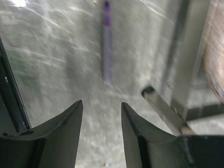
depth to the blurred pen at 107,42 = 7.9 in.
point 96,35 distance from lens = 7.6 in.
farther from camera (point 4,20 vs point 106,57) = Point 106,57.
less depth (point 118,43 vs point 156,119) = Point 118,43.
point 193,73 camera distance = 7.2 in.
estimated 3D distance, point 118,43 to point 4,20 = 5.1 in.
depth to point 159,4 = 7.7 in.
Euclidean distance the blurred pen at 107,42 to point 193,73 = 4.4 in.
